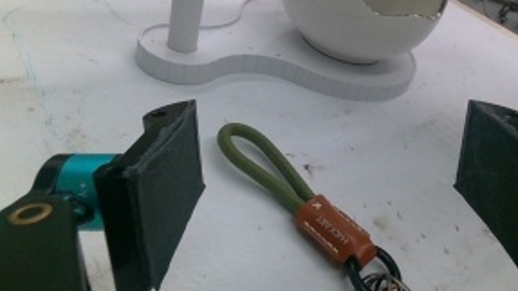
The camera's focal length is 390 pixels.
- approx. length of the orange tag: 3.9 cm
- the orange tag grip opening: 1.9 cm
